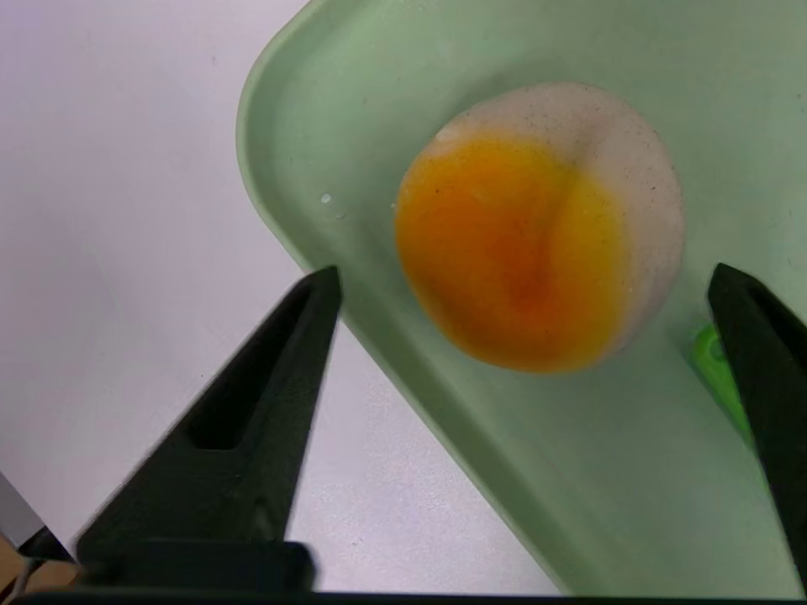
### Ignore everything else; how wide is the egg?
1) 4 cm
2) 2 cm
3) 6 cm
3

